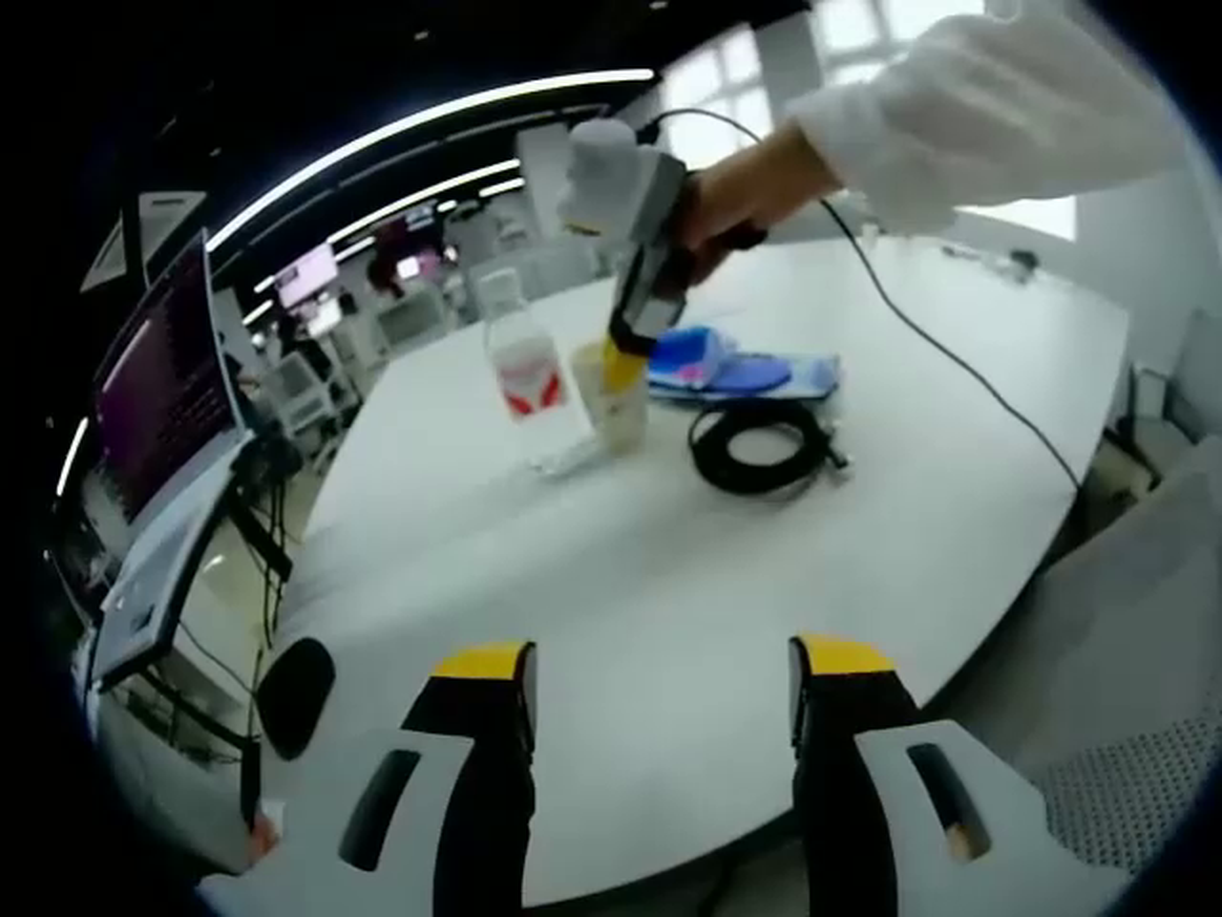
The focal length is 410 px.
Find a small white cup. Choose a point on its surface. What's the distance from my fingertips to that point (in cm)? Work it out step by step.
Where the fingertips would meet: at (644, 627), depth ~ 12.4 cm
Small white cup: at (617, 415), depth ~ 34.2 cm
Ahead = object depth - fingertip depth = 34.2 - 12.4 = 21.8 cm
Right of the fingertips ~ -2.7 cm
Down from the fingertips ~ -9.7 cm
Straight-line distance = sqrt(ahead**2 + right**2 + down**2) = sqrt(21.8**2 + (-2.7)**2 + (-9.7)**2) = 24.0 cm
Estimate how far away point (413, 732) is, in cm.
6.0
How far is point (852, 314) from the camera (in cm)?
56.1
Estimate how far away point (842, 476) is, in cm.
28.3
